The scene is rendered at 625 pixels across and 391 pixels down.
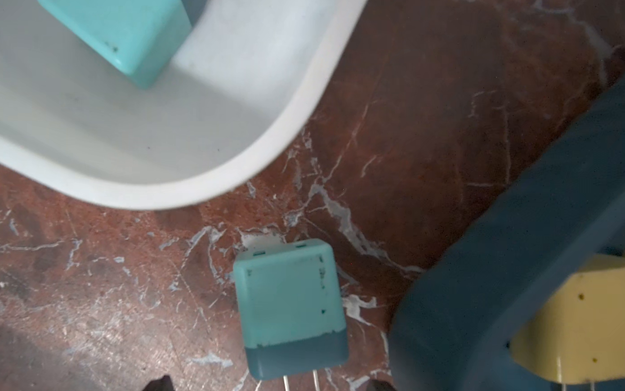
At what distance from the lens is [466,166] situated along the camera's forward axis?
0.517 feet

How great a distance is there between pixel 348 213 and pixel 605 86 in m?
0.134

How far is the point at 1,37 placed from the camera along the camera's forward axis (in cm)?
11.3

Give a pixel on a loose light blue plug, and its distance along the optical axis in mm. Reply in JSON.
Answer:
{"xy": [291, 313], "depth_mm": 114}

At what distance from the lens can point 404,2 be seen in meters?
0.151

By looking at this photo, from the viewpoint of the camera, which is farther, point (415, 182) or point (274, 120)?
point (415, 182)

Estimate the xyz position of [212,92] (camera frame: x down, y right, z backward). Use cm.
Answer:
(-4.2, -4.5, -13.1)

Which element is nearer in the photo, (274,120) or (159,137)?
(274,120)

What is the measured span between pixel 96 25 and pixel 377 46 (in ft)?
0.376

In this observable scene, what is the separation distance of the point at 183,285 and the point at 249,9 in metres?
0.118

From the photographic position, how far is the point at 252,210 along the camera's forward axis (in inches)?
5.42

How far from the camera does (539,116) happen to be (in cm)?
16.4

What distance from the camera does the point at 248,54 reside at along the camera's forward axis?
134 millimetres

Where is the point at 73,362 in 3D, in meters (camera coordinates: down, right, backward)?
(0.072, -0.111, -0.121)

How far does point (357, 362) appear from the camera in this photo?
147mm

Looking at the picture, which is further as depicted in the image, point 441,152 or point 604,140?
point 441,152

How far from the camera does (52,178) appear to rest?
0.064 m

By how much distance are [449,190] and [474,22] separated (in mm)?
72
